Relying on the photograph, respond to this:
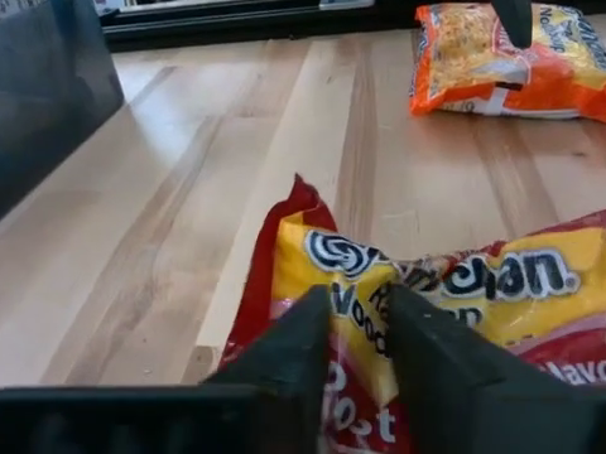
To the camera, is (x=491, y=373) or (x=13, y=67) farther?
(x=13, y=67)

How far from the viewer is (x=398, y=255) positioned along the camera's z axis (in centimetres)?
16.8

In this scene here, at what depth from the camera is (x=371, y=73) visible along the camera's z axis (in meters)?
0.301

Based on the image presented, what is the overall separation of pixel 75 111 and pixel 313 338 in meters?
0.273

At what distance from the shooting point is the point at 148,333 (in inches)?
6.20

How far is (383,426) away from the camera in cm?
9.3

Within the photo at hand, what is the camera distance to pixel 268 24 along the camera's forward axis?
0.381 meters

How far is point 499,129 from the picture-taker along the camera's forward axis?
0.737 feet

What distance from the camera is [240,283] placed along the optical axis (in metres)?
0.169

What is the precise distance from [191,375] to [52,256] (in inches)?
4.23

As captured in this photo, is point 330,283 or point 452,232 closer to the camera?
point 330,283

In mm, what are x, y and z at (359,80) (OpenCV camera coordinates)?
(41, -107, 297)

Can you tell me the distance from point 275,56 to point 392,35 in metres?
0.102

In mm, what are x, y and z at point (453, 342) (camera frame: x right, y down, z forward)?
(27, 20, 70)

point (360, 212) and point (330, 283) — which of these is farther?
point (360, 212)

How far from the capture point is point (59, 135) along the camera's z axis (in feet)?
0.878

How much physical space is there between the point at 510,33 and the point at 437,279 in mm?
119

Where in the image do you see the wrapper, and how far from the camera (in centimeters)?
(376,331), 10.0 centimeters
